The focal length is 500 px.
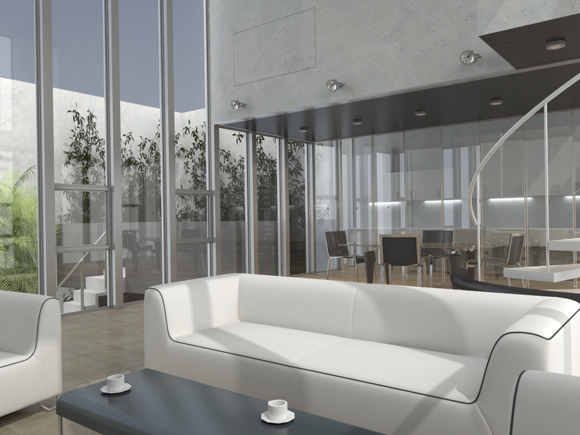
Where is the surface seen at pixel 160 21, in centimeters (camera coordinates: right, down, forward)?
(-191, -288, 739)

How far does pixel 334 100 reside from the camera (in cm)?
667

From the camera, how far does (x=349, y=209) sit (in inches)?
383

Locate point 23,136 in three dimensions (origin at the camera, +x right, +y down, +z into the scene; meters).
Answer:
(-3.09, -0.94, 5.82)

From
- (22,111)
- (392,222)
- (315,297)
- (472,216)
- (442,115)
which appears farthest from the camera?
(392,222)

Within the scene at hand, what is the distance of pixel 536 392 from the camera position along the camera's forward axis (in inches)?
56.1

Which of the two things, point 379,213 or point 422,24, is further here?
point 379,213

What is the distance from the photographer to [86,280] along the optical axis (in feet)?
21.1

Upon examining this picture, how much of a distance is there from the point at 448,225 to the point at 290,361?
6403mm

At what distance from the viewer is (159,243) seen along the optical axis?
289 inches

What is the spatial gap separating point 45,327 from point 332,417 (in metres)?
1.80

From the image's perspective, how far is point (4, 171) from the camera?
566cm

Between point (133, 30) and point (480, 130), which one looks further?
point (480, 130)

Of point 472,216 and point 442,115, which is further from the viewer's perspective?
point 442,115

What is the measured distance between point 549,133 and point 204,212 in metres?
5.45

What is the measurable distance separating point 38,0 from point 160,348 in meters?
4.77

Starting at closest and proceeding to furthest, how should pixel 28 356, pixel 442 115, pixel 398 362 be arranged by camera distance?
pixel 398 362 < pixel 28 356 < pixel 442 115

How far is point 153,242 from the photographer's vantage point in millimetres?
7256

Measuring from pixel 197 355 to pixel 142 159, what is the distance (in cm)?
454

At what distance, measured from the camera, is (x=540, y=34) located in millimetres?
4272

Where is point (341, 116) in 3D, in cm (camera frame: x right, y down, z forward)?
(79, -154, 770)

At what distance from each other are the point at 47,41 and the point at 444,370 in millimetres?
5755

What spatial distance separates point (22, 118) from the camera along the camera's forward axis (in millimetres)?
5823
